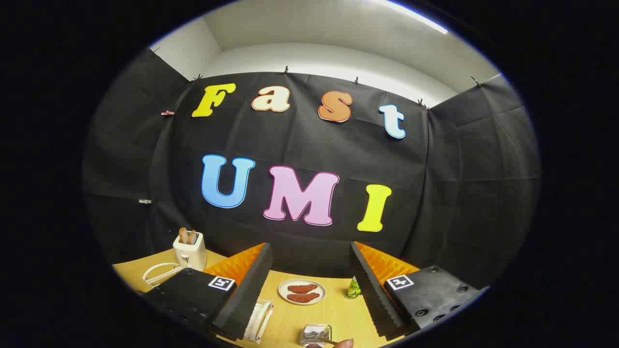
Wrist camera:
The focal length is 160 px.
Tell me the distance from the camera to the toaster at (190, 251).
410 millimeters or so.
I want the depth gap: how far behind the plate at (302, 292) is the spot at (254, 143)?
The spot at (254, 143) sits 252 millimeters further back.
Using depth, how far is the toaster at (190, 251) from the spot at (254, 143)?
About 649 millimeters, straight-line.
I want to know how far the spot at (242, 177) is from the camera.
I'd say 725 millimeters.
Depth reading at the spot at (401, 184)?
Estimated at 812 millimeters.
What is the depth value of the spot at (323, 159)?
The spot at (323, 159) sits about 772 millimeters away.
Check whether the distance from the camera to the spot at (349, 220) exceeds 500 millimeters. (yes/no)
yes
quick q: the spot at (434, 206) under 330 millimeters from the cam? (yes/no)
no
